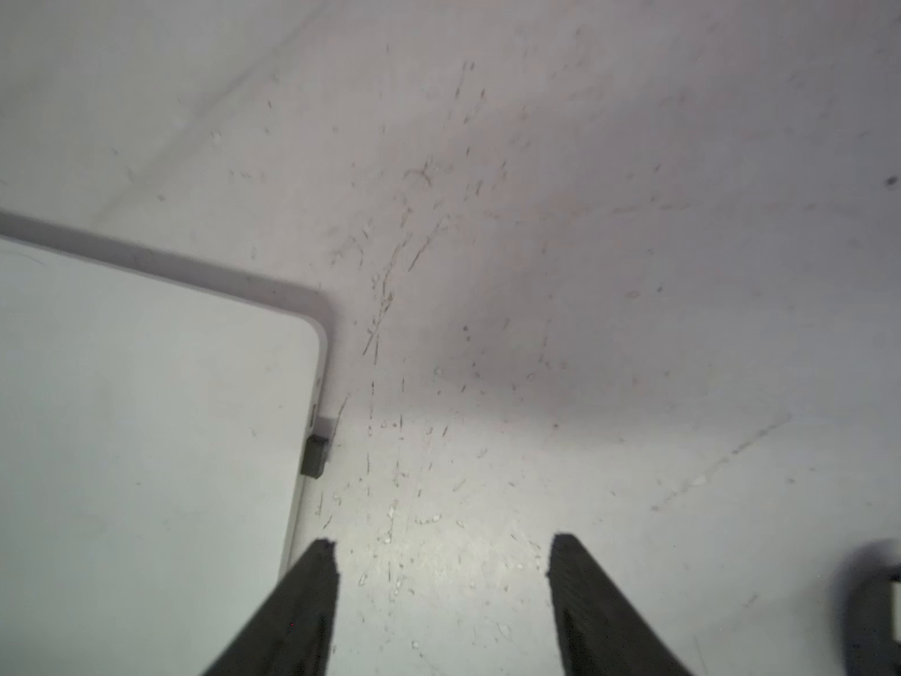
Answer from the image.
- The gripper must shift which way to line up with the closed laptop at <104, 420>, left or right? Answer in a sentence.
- For alignment with the closed laptop at <104, 420>, the direction of travel is left.
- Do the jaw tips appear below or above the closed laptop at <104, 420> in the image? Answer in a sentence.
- The jaw tips appear below the closed laptop at <104, 420> in the image.
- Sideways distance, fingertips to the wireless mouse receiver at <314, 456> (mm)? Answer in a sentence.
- Centering the tool tip on the wireless mouse receiver at <314, 456> calls for a sideways translation of 49 mm to the left.
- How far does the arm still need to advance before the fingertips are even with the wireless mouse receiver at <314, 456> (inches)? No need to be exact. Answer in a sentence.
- The along-axis distance from the fingertips to the wireless mouse receiver at <314, 456> works out to 2 in.
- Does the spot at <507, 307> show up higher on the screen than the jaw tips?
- Yes.
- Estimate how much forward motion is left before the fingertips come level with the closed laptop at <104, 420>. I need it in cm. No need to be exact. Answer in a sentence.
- Looking down the gripper's axis, the fingertips are behind the closed laptop at <104, 420> by 6 cm.
